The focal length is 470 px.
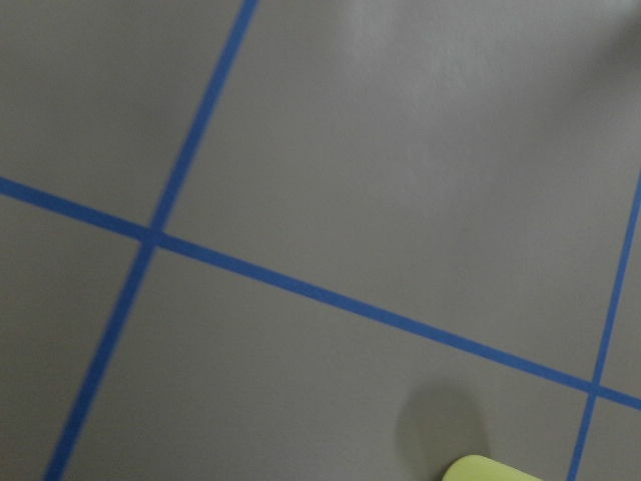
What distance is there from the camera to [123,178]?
29.7 cm

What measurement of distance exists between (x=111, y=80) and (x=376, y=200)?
0.20 meters

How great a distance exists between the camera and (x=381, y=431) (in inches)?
13.58

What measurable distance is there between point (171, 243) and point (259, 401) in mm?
123

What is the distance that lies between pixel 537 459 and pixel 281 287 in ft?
0.86

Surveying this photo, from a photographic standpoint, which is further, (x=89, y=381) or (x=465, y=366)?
(x=465, y=366)

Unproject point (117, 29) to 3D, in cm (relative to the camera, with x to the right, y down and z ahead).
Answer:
(-13.1, -13.7, 29.9)

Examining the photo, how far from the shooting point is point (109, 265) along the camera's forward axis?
29.3 cm

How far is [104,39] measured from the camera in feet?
0.97

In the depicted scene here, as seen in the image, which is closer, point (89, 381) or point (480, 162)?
point (89, 381)

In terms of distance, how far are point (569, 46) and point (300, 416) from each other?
388mm

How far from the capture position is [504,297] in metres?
0.38

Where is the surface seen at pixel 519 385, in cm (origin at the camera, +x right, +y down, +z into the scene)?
(16.4, 11.7, 38.4)

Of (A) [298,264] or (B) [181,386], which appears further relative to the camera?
(A) [298,264]

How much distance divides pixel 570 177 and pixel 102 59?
38.0 centimetres

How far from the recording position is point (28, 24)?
283mm

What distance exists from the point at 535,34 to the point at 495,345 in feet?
0.88

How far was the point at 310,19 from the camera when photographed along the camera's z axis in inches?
13.36

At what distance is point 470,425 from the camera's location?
0.37 m

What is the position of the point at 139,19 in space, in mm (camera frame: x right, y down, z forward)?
(-118, -146, 303)

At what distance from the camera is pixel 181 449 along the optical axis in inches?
11.93
